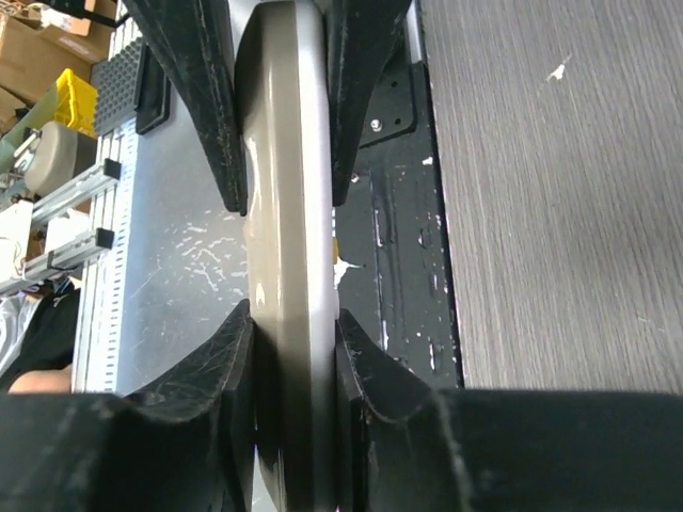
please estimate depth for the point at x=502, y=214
About 36.3 cm.

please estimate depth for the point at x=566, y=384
About 31.4 cm.

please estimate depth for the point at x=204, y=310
About 52.8 cm.

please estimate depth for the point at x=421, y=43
About 43.9 cm.

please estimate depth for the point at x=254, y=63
About 10.3 cm.

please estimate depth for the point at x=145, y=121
About 66.8 cm.

